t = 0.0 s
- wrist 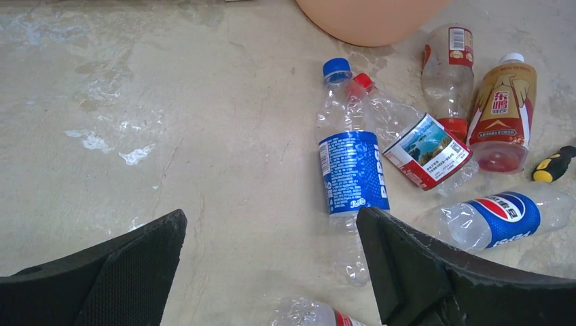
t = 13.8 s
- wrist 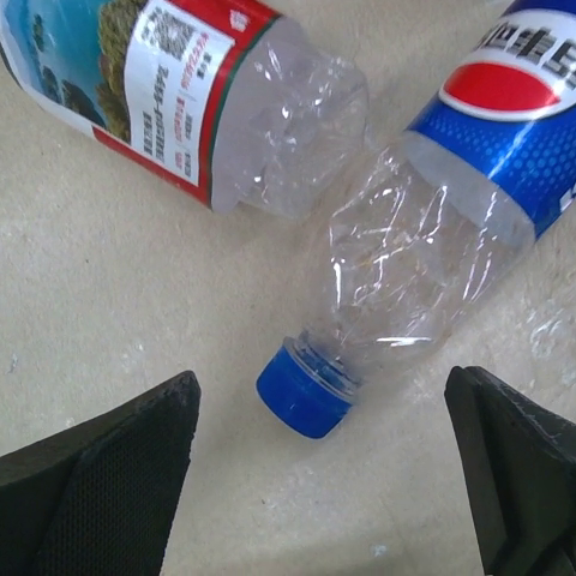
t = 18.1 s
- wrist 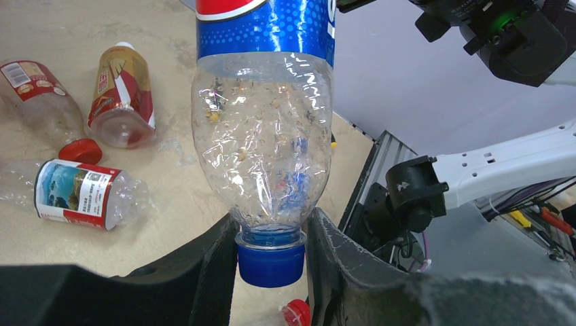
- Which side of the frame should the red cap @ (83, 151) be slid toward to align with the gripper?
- right
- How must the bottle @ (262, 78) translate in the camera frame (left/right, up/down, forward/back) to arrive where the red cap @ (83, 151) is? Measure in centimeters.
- 22.8 centimeters left / 1.4 centimeters down / 22.8 centimeters forward
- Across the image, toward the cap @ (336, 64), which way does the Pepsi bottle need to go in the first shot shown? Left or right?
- left
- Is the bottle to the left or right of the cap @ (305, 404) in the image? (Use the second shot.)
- right
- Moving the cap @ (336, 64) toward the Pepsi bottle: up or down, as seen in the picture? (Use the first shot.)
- down
